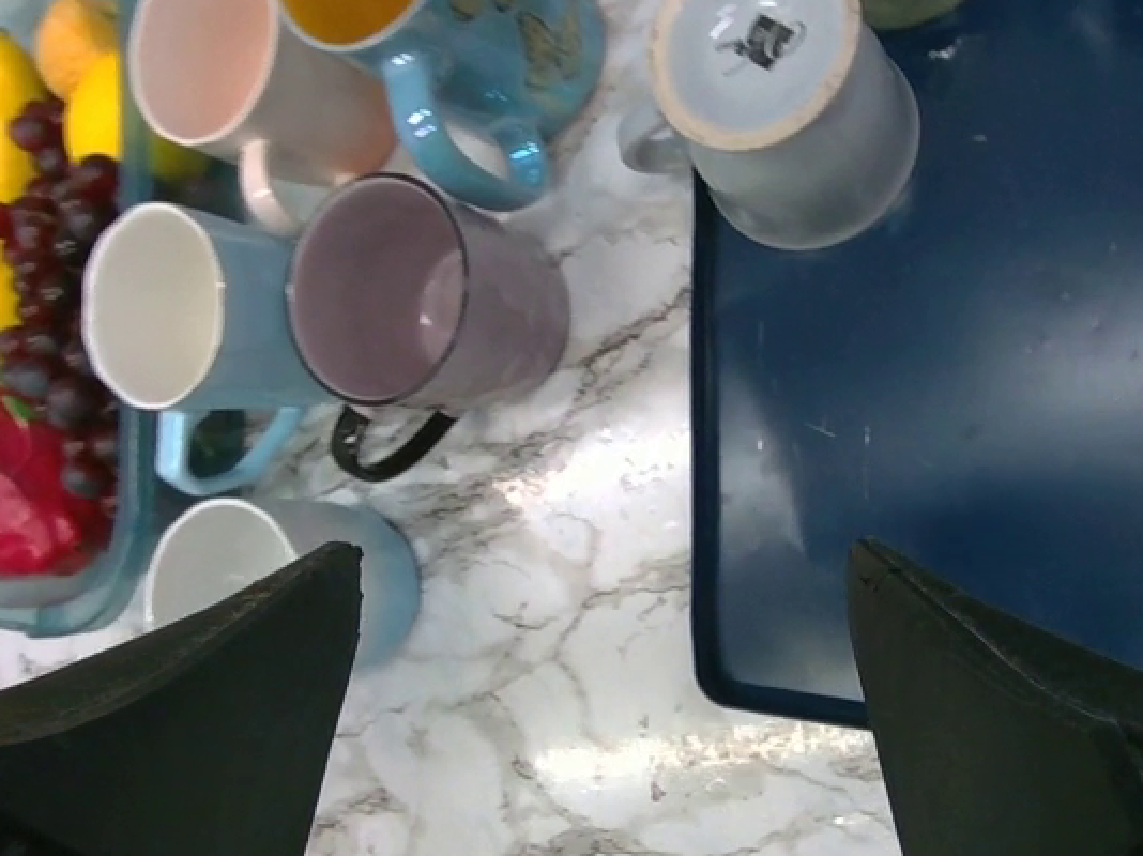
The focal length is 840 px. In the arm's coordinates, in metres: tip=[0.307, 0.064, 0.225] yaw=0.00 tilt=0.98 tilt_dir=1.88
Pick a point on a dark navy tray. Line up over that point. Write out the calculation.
Dark navy tray: at (1037, 384)
Spot straight below the gripper: (833, 518)
Offset right in the image ≈ 0.076 m
Offset up in the image ≈ 0.049 m
Image right, in the arm's axes = (cos(yaw), sin(yaw)) = (cos(0.00), sin(0.00)) = (1.000, 0.000)
Image up, in the arm's axes = (-sin(yaw), cos(yaw)) = (0.000, 1.000)
Move = offset right × image right + offset up × image up = 0.076 × (1.000, 0.000) + 0.049 × (0.000, 1.000) = (0.076, 0.049) m
Goal = tip + move = (0.307, 0.064) + (0.076, 0.049) = (0.383, 0.113) m
Length of the move = √(0.076² + 0.049²) = 0.090 m
Already lined up (within 0.02 m)? 0.090 ≥ 0.02, so no
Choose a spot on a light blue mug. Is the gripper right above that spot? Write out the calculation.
Light blue mug: at (185, 287)
Spot straight below the gripper: (833, 518)
Offset right in the image ≈ -0.257 m
Offset up in the image ≈ 0.101 m
Image right, in the arm's axes = (cos(yaw), sin(yaw)) = (cos(0.00), sin(0.00)) = (1.000, 0.000)
Image up, in the arm's axes = (-sin(yaw), cos(yaw)) = (0.000, 1.000)
Move = offset right × image right + offset up × image up = -0.257 × (1.000, 0.000) + 0.101 × (0.000, 1.000) = (-0.257, 0.101) m
Goal = tip + move = (0.307, 0.064) + (-0.257, 0.101) = (0.050, 0.165) m
Length of the move = √((-0.257)² + 0.101²) = 0.276 m
Lined up (within 0.02 m)? 0.276 ≥ 0.02, so no
